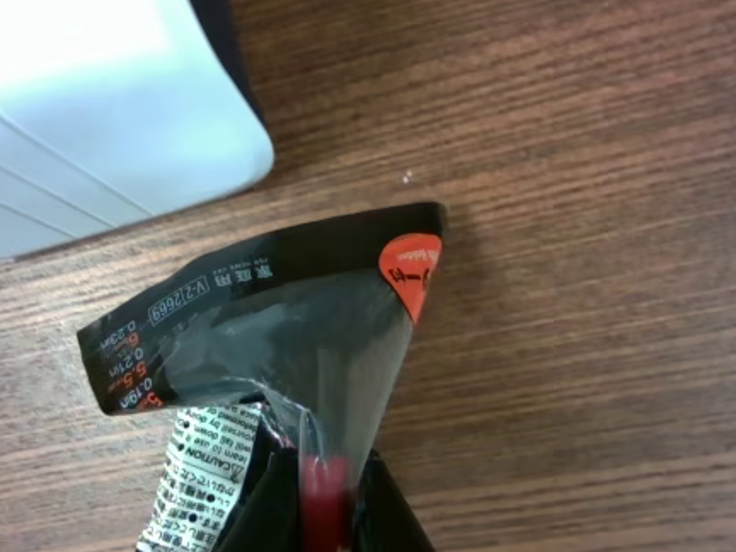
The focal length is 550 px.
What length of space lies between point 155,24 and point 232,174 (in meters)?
0.04

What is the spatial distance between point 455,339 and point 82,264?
93 millimetres

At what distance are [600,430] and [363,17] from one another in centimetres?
10.5

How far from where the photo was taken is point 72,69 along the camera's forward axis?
74 millimetres

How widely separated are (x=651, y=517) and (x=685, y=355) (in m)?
0.03

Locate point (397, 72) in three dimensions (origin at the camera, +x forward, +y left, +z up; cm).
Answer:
(12.7, -0.7, 4.7)

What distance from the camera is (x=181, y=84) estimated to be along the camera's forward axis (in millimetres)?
80

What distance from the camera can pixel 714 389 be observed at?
116 mm

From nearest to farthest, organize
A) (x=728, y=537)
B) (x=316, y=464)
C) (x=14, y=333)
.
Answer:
(x=316, y=464)
(x=728, y=537)
(x=14, y=333)

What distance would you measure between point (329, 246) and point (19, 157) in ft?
0.18

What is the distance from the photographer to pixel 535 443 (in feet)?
0.39

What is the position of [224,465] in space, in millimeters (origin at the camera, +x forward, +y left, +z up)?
(93, 25, -33)

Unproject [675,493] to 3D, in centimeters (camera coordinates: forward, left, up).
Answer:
(11.6, -6.2, -4.4)

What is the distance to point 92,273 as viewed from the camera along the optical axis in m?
0.13

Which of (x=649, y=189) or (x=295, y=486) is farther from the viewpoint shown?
(x=649, y=189)

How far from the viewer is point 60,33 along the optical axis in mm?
71

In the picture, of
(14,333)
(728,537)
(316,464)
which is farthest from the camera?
(14,333)

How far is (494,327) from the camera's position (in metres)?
0.12

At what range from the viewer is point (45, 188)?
0.326 ft

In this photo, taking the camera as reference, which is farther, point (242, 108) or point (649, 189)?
point (649, 189)

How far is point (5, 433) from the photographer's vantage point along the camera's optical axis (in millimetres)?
135

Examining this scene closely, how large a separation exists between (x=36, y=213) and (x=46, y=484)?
71 mm
